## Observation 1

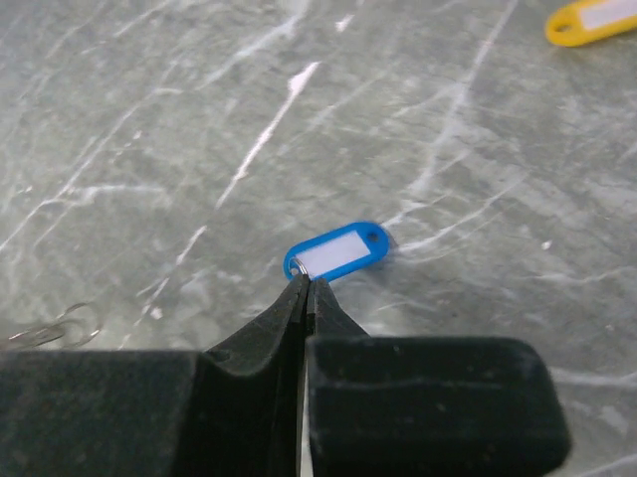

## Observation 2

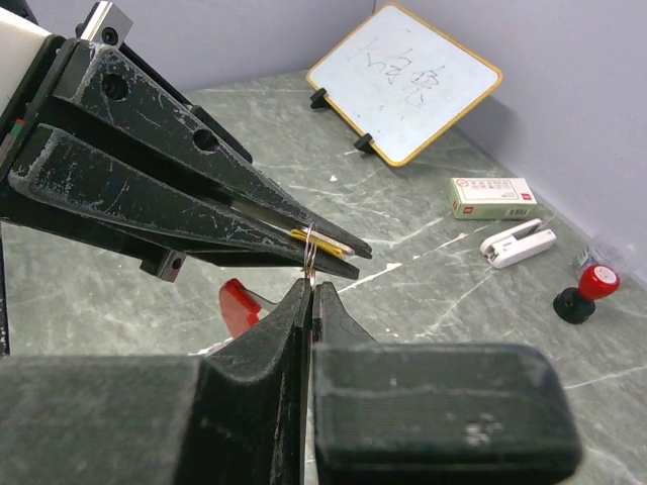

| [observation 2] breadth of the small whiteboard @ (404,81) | 212 millimeters |
